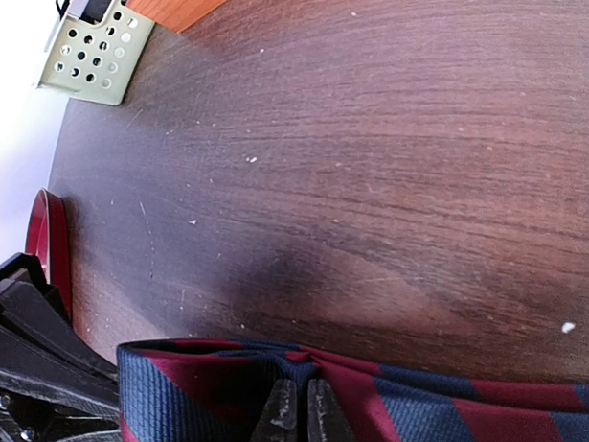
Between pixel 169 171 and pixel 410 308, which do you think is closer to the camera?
pixel 410 308

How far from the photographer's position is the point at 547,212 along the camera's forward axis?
70 millimetres

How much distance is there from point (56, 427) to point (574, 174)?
199 mm

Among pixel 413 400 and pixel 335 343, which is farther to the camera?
pixel 335 343

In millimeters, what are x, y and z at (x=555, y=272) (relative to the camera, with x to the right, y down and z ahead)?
(70, 14, 66)

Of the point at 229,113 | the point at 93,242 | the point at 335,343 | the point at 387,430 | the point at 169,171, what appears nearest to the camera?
the point at 387,430

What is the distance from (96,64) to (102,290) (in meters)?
0.19

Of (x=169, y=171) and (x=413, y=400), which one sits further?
(x=169, y=171)

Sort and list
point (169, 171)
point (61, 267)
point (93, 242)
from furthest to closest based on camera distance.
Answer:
point (61, 267)
point (93, 242)
point (169, 171)

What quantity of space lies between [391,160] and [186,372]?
0.09 m

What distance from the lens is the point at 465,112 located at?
3.41 inches

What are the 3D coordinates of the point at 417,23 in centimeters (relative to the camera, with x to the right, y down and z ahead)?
(4.5, -7.2, 9.8)

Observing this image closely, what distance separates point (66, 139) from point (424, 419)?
534 millimetres

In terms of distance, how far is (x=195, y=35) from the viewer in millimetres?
192

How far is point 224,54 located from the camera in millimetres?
166

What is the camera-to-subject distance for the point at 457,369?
0.260 ft

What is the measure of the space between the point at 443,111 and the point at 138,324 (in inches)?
7.98

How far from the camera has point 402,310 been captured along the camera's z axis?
9.2 cm

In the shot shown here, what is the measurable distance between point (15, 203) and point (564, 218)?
68.6cm

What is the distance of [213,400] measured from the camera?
0.08 meters

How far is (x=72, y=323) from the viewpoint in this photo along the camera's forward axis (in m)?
0.29

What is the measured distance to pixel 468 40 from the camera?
86mm

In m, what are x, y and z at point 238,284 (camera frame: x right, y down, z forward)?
(-0.024, 0.027, 0.135)
